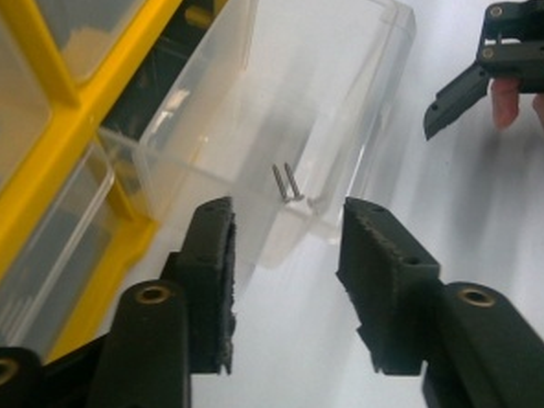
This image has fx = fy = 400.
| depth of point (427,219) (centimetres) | 25.9 |
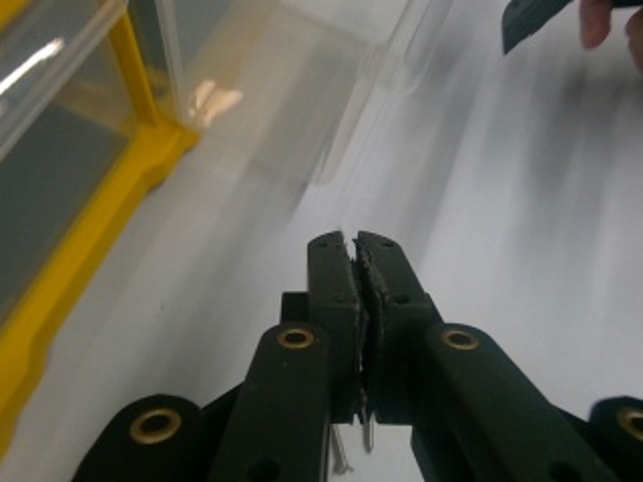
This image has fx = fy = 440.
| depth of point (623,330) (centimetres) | 21.3 |
